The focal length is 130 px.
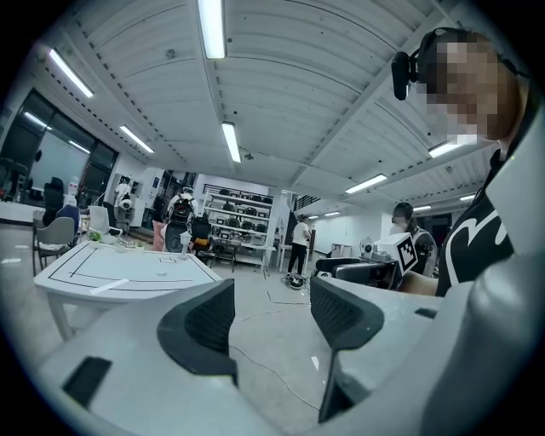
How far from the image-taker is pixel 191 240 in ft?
9.597

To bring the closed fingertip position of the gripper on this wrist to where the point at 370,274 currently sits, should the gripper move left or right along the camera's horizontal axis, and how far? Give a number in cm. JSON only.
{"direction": "right", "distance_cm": 16.1}

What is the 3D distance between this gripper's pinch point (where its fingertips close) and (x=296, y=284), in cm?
284.0

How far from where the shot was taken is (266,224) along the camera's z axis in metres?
4.036

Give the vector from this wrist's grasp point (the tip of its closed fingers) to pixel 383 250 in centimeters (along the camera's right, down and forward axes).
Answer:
(21.6, 1.8, 10.2)

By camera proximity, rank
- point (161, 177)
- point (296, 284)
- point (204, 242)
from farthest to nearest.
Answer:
point (161, 177) → point (204, 242) → point (296, 284)

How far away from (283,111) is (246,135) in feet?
3.287

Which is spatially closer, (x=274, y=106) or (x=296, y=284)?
(x=274, y=106)

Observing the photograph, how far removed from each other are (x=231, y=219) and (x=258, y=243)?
1104mm

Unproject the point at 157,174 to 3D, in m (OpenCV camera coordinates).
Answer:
(-5.231, -1.903, 4.482)

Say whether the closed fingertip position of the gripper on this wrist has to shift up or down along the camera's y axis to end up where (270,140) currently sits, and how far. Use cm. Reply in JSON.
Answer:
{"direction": "up", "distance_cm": 164.9}

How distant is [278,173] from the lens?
3.912 meters

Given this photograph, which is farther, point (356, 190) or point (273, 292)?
point (356, 190)

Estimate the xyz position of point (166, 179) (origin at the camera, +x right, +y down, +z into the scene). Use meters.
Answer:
(-5.647, -1.947, 5.466)

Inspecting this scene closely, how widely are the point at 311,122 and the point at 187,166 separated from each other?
14.263 ft

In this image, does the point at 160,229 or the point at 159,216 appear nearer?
the point at 160,229

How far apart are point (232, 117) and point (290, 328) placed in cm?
334.4

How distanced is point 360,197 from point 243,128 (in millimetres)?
4542

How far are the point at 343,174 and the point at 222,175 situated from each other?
12.516 feet

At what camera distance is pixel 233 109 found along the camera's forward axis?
1744 millimetres

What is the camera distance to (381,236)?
12.245ft

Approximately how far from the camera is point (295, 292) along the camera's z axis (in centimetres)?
232.9

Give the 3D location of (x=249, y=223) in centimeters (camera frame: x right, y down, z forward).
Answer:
(-72.8, 22.1, 383.7)

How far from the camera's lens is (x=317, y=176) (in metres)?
3.616

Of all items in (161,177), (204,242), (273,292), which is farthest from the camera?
(161,177)

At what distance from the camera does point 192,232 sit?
2.991m

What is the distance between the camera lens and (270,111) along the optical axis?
5.743ft
